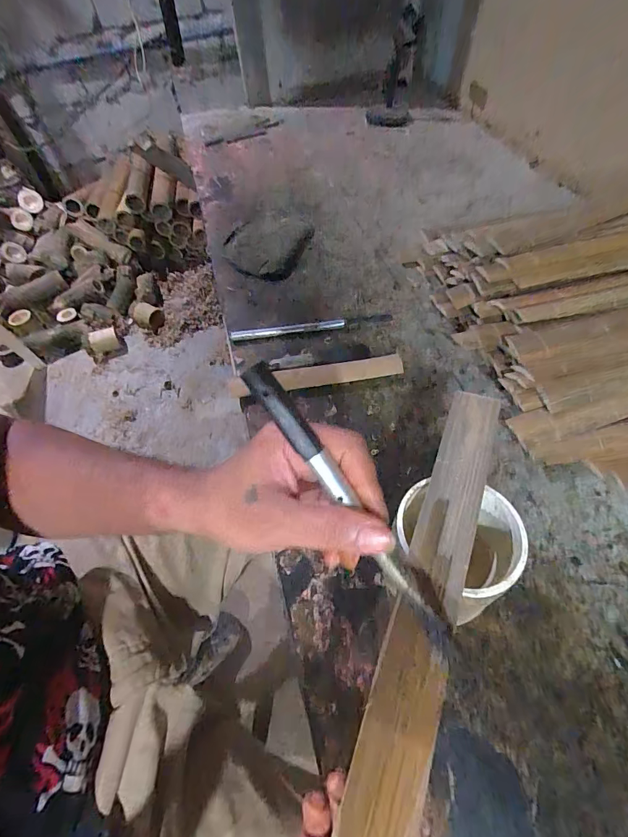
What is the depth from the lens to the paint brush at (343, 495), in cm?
21.1
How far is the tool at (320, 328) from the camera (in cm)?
59.1
